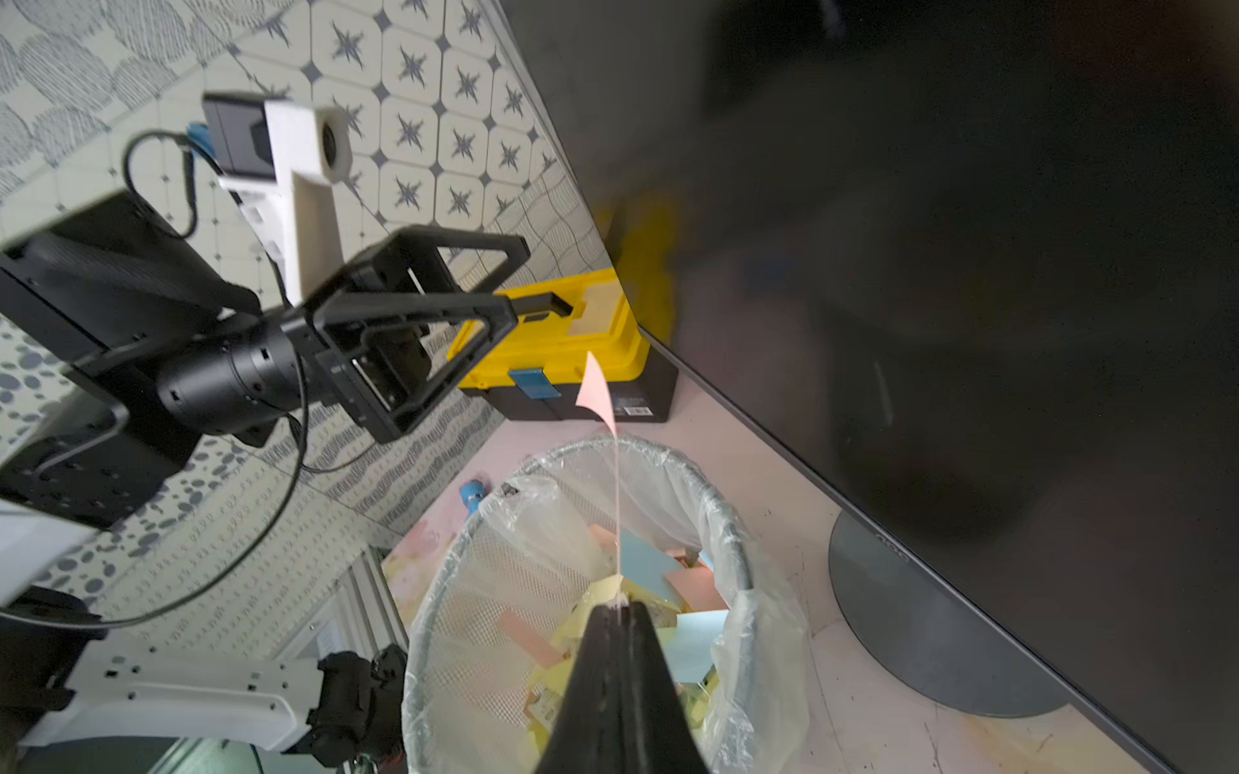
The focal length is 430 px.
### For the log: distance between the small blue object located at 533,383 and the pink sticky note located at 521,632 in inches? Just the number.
13.7

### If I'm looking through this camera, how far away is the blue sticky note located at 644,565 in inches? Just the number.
15.1

